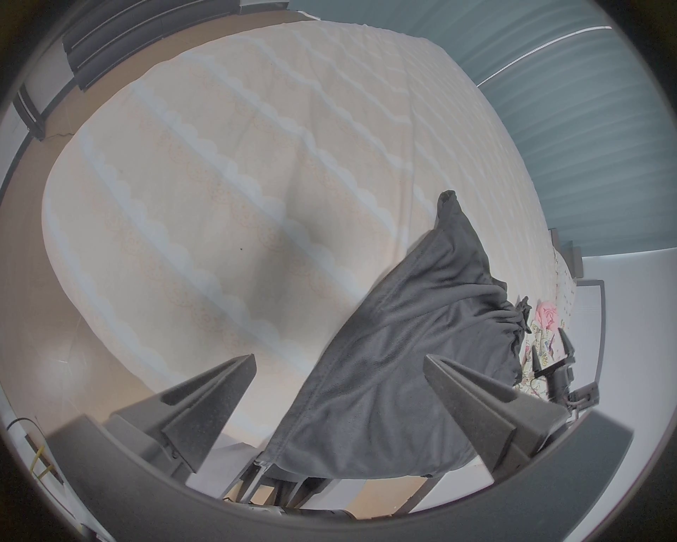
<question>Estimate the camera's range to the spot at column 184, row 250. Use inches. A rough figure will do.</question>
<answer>Somewhere near 4 inches.</answer>
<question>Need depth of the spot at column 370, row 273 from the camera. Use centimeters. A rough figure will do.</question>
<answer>17 centimeters or so.</answer>
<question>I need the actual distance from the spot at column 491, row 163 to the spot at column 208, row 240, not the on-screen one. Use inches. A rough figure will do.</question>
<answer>approx 24 inches</answer>
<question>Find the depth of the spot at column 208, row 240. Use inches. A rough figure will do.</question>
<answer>Maybe 5 inches.</answer>
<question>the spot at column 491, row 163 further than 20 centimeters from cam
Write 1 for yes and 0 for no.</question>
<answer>1</answer>
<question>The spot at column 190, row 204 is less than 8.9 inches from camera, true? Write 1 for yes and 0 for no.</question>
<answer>1</answer>
